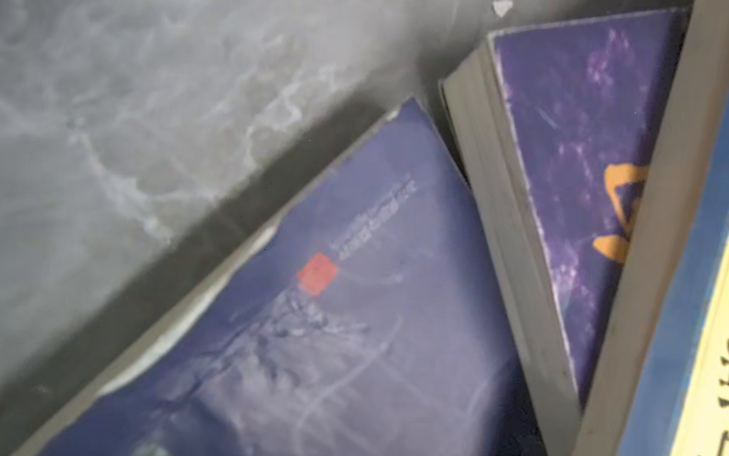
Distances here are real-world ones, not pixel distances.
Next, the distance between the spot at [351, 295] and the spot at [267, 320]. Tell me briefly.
That's roughly 16 mm.
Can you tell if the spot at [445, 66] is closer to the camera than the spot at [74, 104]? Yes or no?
no
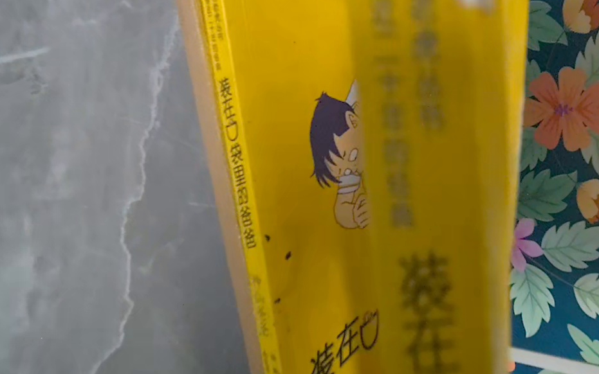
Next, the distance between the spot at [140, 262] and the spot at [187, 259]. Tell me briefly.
That's roughly 18 mm.
